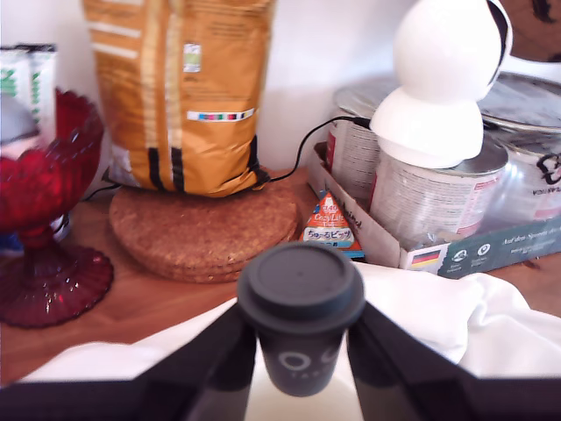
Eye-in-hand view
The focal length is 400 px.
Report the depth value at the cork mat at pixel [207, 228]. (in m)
0.361 metres
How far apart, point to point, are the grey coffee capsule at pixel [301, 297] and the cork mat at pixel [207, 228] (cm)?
27.9 centimetres
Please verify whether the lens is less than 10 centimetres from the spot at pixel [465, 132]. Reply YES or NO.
NO
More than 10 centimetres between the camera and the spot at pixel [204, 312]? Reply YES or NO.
YES
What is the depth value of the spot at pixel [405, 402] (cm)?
7.7 centimetres
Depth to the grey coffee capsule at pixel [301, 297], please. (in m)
0.092 metres
